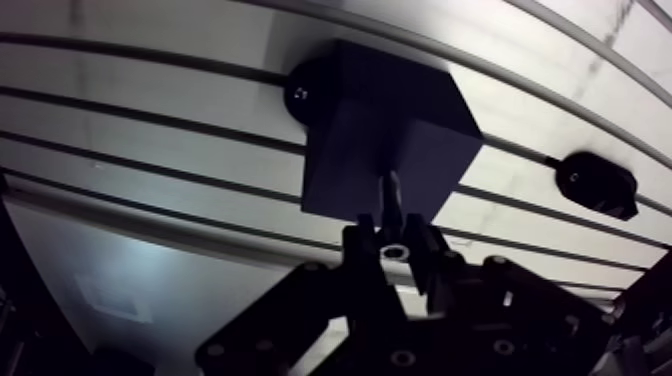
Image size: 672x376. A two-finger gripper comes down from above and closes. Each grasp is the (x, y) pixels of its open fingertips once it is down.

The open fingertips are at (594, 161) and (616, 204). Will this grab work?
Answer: No

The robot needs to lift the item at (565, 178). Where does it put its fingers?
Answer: [[589, 214], [623, 150]]

